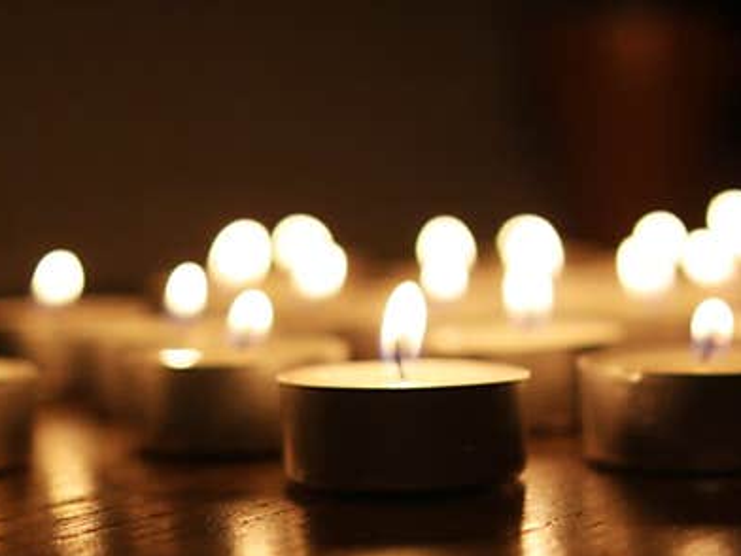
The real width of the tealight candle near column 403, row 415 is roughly 4 cm.
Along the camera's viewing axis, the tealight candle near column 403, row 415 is 48 cm out.
